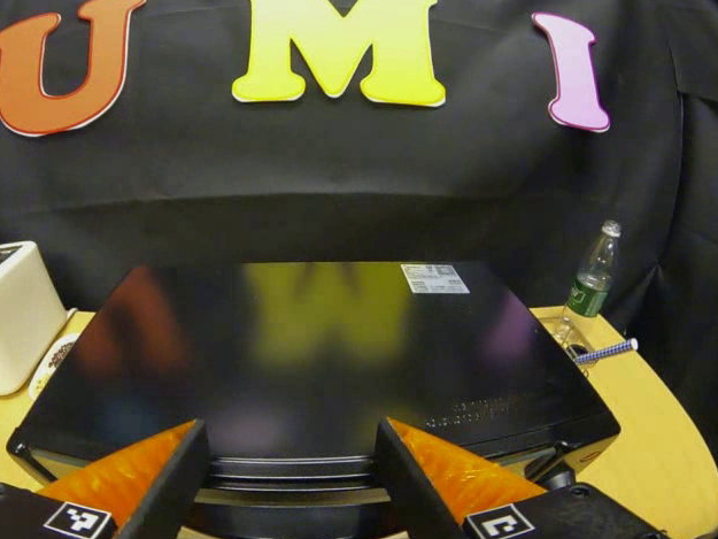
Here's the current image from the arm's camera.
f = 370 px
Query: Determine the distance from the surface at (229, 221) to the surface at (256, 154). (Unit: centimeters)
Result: Approx. 12.1 cm
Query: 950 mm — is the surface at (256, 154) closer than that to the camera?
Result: Yep
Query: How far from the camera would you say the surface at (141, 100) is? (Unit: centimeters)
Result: Approx. 41.6 cm
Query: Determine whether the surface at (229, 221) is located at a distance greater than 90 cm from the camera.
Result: Nope
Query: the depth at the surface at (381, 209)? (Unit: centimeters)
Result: Approx. 56.4 cm
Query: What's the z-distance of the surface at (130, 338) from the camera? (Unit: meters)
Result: Approx. 0.177 m
